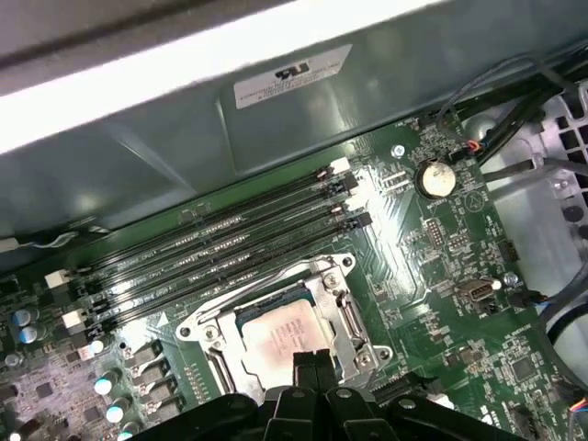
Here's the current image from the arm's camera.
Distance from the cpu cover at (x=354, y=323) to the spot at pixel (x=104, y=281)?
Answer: 132 millimeters
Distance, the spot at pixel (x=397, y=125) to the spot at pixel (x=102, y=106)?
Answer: 188 millimeters
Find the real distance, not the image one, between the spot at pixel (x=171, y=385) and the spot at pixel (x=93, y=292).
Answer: 62 millimeters
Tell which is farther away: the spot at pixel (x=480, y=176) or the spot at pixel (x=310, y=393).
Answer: the spot at pixel (x=480, y=176)
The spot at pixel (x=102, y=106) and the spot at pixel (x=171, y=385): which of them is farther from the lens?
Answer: the spot at pixel (x=171, y=385)
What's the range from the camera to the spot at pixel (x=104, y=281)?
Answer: 184 millimeters
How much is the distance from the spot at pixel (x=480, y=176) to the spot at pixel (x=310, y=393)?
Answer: 170 millimeters
